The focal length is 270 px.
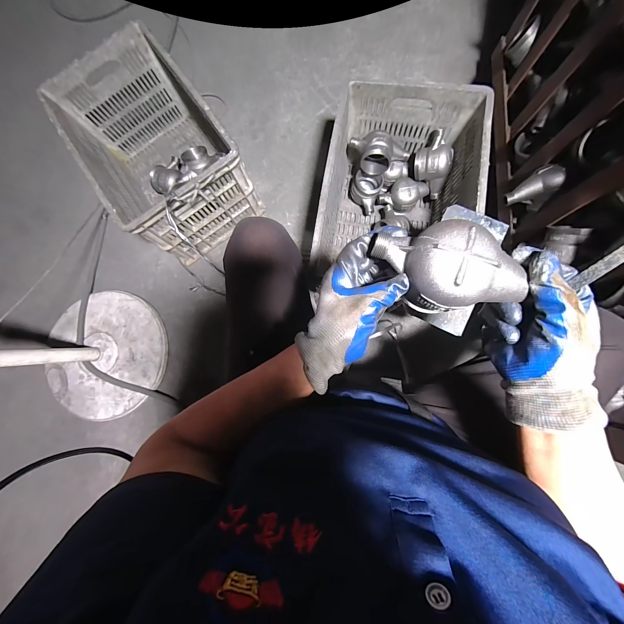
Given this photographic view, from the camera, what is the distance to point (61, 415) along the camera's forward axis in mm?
828

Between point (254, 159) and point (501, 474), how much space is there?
97.6 centimetres

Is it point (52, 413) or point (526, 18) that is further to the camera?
point (52, 413)

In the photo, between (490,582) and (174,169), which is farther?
(174,169)

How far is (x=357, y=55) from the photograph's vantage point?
87.7 centimetres

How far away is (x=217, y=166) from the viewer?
586mm

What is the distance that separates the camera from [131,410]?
0.779 m

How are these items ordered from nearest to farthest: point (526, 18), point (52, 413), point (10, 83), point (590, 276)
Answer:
point (590, 276) → point (526, 18) → point (52, 413) → point (10, 83)

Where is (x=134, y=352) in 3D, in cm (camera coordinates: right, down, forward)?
(-51.4, 11.6, 77.8)

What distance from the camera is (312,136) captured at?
2.805ft

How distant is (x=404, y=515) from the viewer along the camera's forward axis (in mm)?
164

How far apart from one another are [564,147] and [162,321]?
1035 millimetres

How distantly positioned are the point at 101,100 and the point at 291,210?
56.6 cm

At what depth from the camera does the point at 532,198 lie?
0.561 meters

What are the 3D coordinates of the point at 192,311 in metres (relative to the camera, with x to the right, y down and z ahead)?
(-0.363, -0.002, 0.817)

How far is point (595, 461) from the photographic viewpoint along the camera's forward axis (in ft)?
0.766

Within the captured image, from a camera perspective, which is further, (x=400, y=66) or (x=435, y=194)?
(x=400, y=66)

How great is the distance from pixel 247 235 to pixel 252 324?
12.9 centimetres

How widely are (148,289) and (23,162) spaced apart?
0.647m

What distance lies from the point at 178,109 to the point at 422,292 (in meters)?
1.005

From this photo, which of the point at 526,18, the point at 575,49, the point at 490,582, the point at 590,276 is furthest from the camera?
the point at 526,18

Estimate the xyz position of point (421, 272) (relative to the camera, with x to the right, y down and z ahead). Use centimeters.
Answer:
(9.6, -3.5, 23.8)

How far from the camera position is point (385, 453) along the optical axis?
18.7 centimetres
